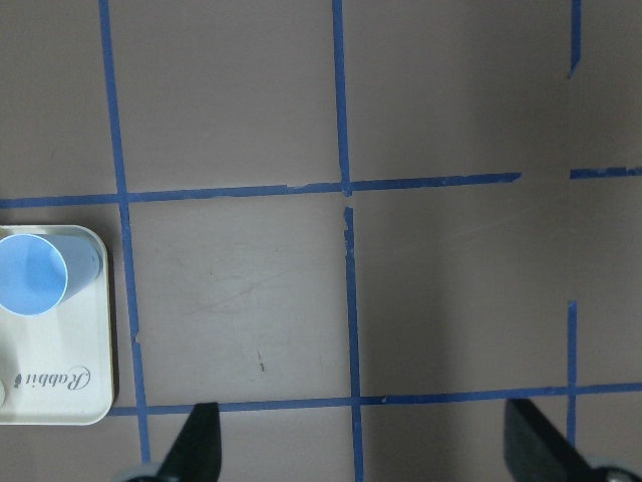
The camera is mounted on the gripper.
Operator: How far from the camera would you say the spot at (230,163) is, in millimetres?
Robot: About 494 mm.
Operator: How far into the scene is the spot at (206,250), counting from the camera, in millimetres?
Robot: 505 mm or so.
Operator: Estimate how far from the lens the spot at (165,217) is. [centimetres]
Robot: Its depth is about 50.1 cm.
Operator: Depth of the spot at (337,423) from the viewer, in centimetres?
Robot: Somewhere near 52.6 cm.
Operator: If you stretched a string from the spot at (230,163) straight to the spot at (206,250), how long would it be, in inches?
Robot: They're about 3.9 in apart.
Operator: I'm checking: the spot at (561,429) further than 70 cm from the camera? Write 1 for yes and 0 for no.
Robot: 0
